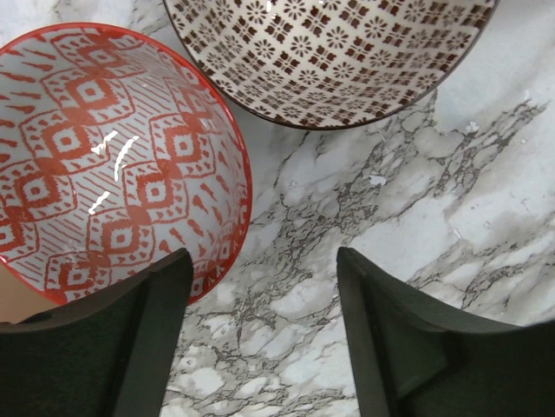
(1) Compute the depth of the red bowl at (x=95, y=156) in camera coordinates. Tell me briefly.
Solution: The camera sees the red bowl at (x=95, y=156) at a depth of 17.4 cm.
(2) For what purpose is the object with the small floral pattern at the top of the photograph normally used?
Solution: It is normally used for holding or serving food.
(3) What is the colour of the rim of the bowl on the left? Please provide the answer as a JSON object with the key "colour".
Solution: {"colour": "red"}
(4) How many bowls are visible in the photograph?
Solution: There are two bowls visible in the photograph.
